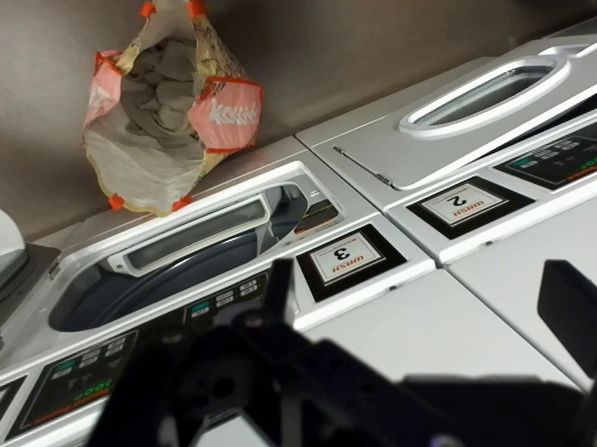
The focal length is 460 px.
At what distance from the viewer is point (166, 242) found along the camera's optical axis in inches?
47.15

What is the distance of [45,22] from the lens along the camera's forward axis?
1.262 meters

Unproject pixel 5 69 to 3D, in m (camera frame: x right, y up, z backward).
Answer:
(-0.783, 0.416, -1.286)

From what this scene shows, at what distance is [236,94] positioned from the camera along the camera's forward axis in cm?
125.0

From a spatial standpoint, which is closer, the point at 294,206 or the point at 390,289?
the point at 390,289

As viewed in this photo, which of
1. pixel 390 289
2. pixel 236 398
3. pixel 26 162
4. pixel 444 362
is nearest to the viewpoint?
pixel 236 398

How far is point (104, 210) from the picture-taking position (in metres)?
1.468

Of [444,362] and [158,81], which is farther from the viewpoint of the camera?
[158,81]

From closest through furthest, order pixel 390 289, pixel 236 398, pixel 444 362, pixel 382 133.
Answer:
pixel 236 398
pixel 444 362
pixel 390 289
pixel 382 133

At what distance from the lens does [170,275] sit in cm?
122.9

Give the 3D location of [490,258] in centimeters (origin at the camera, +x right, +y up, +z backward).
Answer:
(21.6, -3.9, -49.8)

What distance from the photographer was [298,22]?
4.600ft

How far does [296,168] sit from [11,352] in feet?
2.217

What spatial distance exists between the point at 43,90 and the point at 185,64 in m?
0.402

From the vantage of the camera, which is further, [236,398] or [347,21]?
[347,21]

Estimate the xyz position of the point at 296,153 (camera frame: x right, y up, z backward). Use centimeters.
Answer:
(-0.4, 18.9, -122.6)

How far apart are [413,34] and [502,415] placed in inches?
61.92

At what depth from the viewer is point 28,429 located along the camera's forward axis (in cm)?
52.8

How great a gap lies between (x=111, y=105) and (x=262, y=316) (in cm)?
120.1

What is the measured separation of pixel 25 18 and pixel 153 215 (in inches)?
24.58

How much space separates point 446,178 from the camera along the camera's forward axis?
2.337 feet

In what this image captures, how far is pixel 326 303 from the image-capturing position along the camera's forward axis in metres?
0.519

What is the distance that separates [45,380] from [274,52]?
1.126m
